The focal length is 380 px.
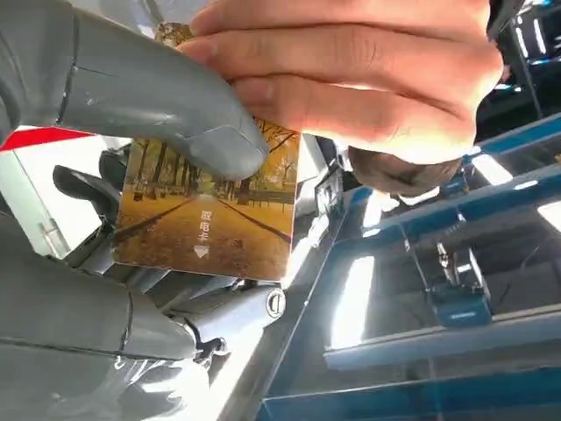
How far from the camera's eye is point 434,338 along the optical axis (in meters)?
2.244

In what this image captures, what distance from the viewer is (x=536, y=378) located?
6.277ft

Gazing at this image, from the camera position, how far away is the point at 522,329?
2085 mm

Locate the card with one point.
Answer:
[205,224]

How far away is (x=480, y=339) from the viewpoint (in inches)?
85.03

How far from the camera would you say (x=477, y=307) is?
2.005 m

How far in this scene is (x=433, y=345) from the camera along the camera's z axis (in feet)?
7.383

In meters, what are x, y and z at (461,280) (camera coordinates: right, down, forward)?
(0.952, 0.369, 2.068)

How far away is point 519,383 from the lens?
6.387ft

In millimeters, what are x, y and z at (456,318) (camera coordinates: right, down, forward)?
(923, 572, 2058)

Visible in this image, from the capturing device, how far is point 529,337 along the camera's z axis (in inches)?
82.13
